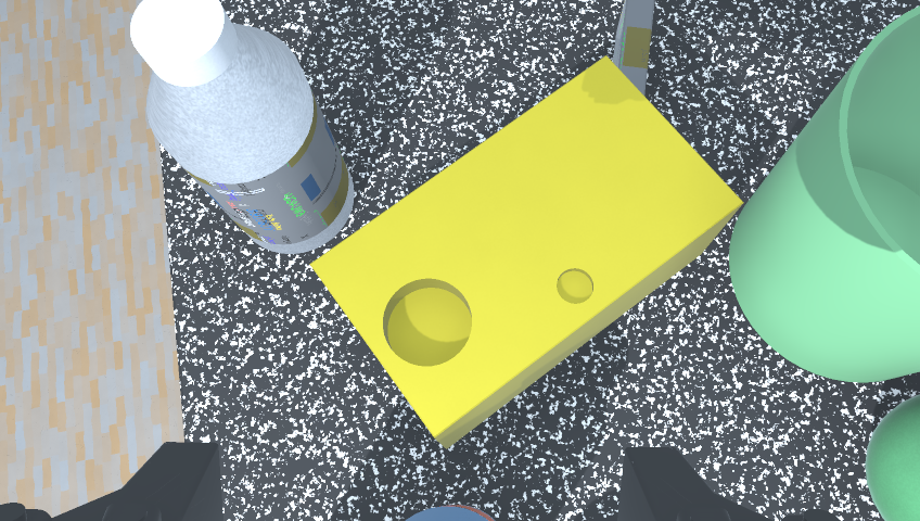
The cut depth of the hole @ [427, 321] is 1.4 cm.
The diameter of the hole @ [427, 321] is 3.4 cm.
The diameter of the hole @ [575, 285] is 1.4 cm.
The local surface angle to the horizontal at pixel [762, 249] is 89°.
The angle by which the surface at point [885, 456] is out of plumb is 13°.
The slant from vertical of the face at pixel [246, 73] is 29°.
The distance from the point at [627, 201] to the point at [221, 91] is 15.5 cm.
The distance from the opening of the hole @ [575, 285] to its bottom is 0.4 cm.
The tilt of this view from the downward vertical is 17°.
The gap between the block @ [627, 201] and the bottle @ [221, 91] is 3.1 cm.
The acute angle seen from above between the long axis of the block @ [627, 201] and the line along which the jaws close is 37°.
